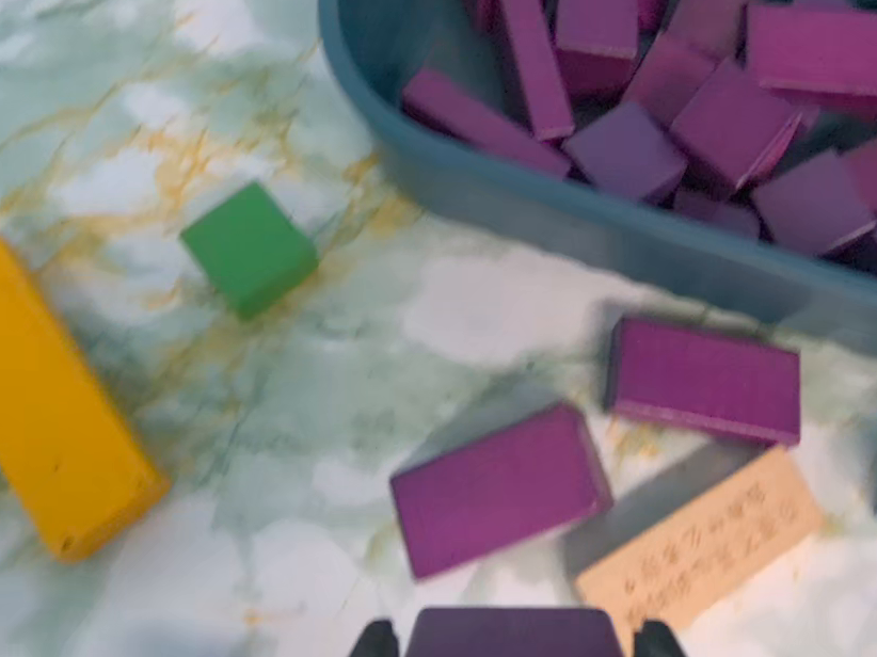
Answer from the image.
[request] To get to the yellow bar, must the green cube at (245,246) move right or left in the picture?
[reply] left
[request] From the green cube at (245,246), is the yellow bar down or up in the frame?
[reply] down
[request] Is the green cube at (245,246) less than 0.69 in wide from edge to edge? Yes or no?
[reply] no
